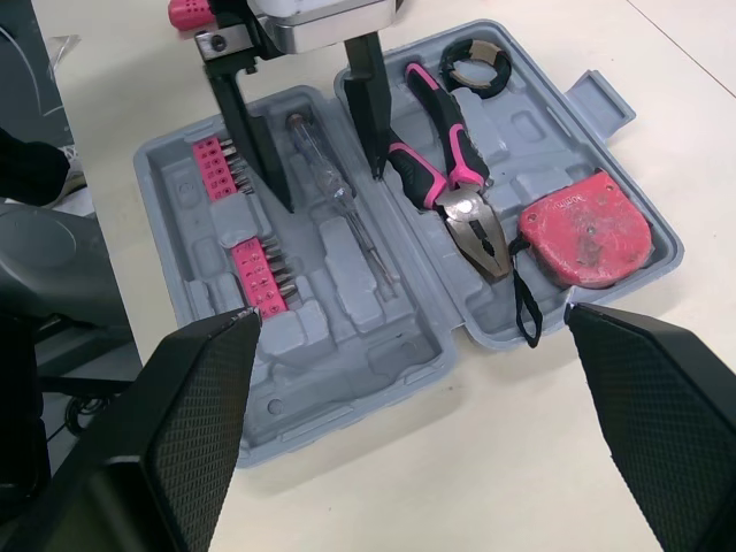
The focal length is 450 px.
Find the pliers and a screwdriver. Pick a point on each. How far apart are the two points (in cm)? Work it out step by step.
Pliers: pixel (453, 194), depth ≈ 24.8 cm
Screwdriver: pixel (334, 186), depth ≈ 26.4 cm
Gap across the image ≈ 6.7 cm
Depth gap = 26.4 − 24.8 = 1.6 cm
Straight-line distance = √(gap across the image² + depth gap²) = √(6.7² + 1.6²) = 6.9 cm
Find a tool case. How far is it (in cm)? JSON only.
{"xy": [359, 344], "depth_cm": 23.0}
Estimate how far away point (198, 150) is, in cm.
27.6
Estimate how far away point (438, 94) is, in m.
0.276
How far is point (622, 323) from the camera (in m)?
0.080
